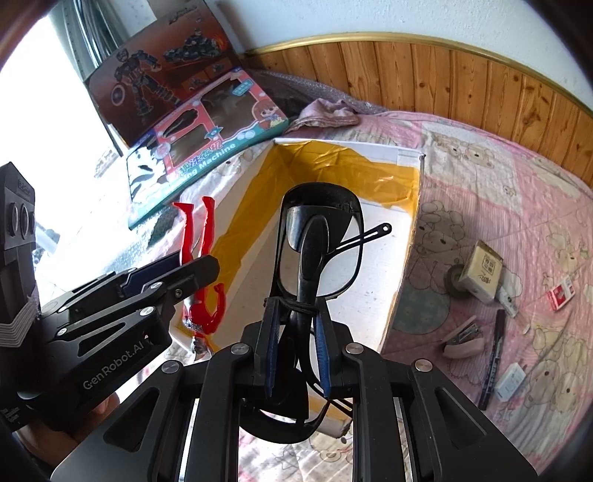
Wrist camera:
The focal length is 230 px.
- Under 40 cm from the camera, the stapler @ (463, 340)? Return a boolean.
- true
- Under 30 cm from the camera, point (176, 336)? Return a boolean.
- true
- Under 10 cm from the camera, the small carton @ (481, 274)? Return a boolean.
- false
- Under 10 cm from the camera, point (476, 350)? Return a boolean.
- false
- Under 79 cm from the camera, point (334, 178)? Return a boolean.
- true
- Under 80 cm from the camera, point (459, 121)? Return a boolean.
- true
